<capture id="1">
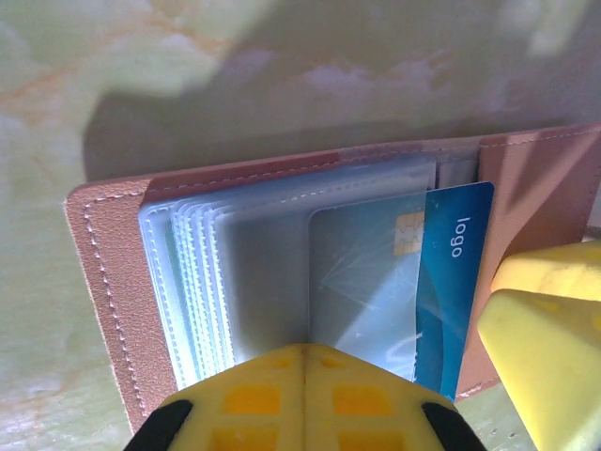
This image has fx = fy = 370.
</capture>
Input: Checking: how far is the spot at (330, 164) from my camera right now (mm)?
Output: About 88 mm
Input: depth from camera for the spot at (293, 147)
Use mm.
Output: About 88 mm
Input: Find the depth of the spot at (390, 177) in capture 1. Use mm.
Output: About 85 mm
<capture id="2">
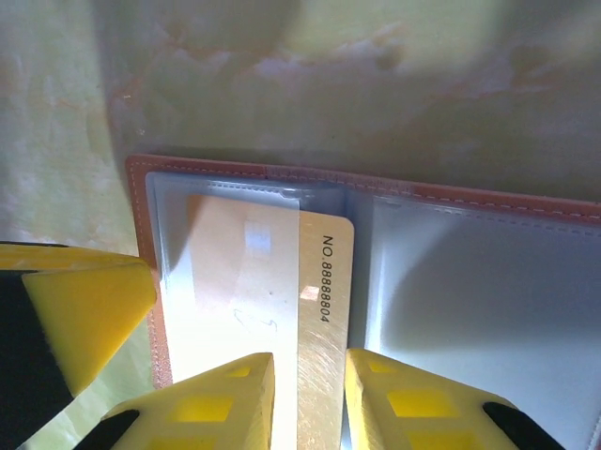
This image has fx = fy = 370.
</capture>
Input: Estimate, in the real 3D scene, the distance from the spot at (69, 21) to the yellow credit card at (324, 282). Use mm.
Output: About 131 mm
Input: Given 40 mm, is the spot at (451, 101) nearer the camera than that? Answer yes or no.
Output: No
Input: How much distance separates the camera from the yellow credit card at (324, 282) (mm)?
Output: About 97 mm
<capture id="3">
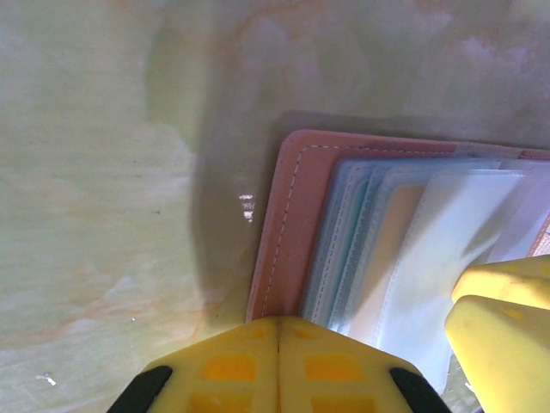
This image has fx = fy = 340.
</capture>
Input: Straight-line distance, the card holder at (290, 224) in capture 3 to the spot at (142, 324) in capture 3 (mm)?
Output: About 40 mm
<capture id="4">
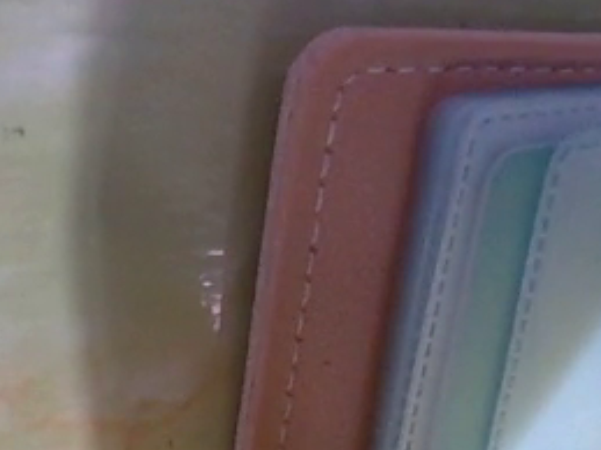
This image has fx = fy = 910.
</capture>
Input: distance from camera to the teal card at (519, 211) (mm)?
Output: About 87 mm
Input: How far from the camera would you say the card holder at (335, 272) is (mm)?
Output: About 82 mm
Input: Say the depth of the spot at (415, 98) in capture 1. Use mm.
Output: About 96 mm
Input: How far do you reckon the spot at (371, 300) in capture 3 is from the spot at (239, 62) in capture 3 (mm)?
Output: About 73 mm
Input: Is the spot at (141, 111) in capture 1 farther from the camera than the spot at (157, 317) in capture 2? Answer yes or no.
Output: No
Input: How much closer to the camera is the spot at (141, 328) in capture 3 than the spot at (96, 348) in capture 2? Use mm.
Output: 28 mm
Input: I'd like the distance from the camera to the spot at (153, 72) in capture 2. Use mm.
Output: About 119 mm
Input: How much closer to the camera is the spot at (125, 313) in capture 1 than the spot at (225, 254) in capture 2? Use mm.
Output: 30 mm
